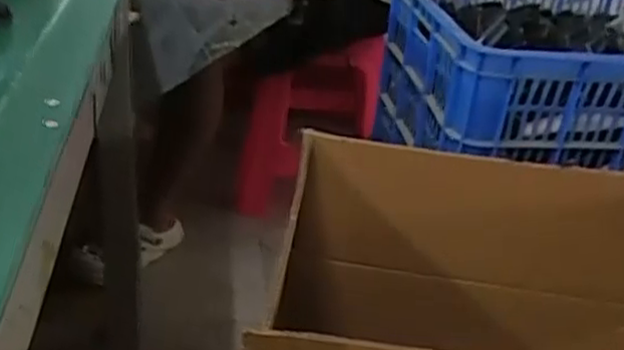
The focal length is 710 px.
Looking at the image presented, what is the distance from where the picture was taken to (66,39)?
0.689 m

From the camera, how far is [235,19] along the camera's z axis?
0.916 m

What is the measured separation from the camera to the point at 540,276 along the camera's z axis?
0.899 m

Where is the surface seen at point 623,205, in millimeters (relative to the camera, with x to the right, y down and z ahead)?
(362, 35, 860)

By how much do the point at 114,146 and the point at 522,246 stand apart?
559mm

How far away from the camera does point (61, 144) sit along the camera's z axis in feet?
1.510

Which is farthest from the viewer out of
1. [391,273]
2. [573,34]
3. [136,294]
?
[136,294]

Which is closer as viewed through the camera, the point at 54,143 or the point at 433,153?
the point at 54,143

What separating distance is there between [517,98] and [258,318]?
801mm

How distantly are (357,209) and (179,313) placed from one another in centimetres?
56.2

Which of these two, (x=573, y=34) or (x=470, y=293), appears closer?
(x=470, y=293)

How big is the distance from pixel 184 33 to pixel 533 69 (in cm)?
42.9

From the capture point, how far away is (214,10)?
91.3 centimetres

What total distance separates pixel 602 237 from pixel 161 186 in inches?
48.58

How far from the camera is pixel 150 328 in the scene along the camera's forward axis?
1.252m

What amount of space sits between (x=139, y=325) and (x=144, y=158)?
0.625 m

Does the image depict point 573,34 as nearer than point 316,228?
No

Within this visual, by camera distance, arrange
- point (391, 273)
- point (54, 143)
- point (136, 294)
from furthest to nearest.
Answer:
point (136, 294)
point (391, 273)
point (54, 143)

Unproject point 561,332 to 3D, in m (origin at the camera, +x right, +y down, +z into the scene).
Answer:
(0.308, 0.196, 0.909)

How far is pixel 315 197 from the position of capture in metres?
0.889

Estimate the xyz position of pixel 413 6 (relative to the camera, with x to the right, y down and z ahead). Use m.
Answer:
(0.141, -0.234, 1.003)

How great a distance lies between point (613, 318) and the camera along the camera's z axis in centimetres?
89.7

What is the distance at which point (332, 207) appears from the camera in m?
0.897
